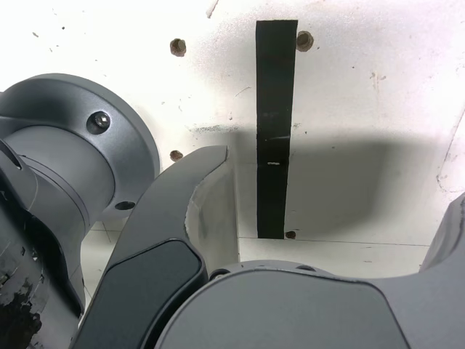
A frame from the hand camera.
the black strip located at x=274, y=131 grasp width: 2.0 cm
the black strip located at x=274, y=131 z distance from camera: 16.9 cm
